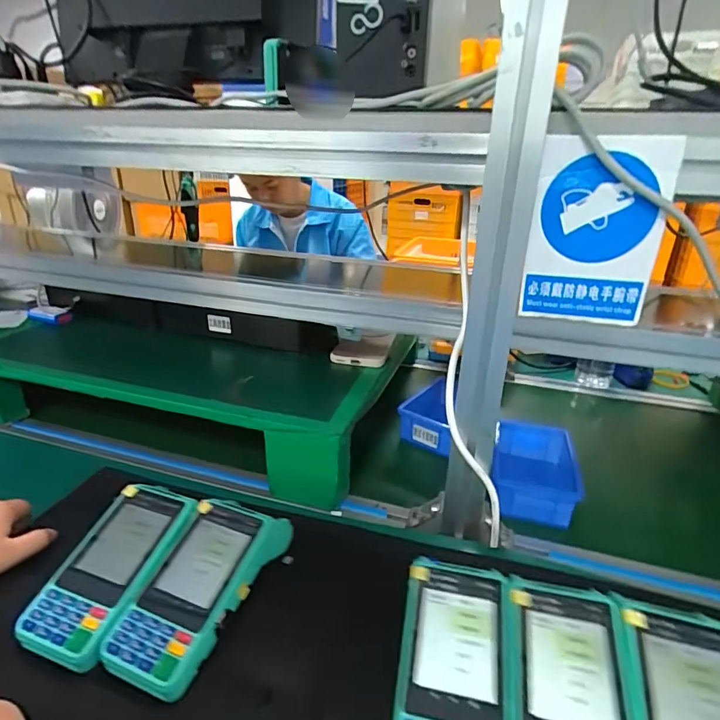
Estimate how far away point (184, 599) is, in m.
0.38
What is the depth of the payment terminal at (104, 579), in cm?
41.2
